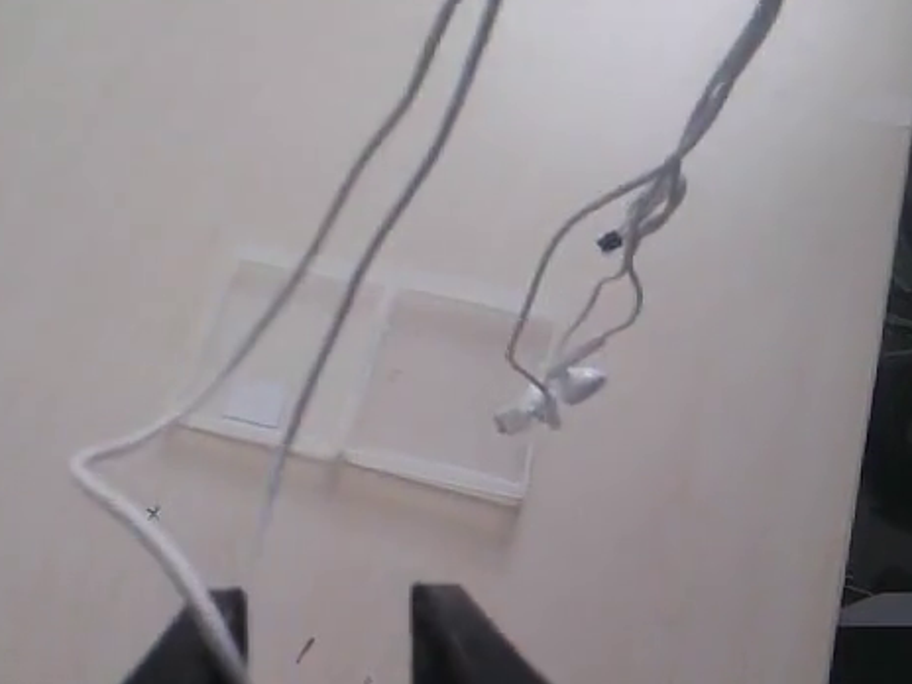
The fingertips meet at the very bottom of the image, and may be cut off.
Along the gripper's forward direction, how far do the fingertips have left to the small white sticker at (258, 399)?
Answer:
approx. 38.2 cm
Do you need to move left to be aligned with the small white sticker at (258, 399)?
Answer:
yep
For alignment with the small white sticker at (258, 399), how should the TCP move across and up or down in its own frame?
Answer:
left 3.2 cm / down 10.8 cm
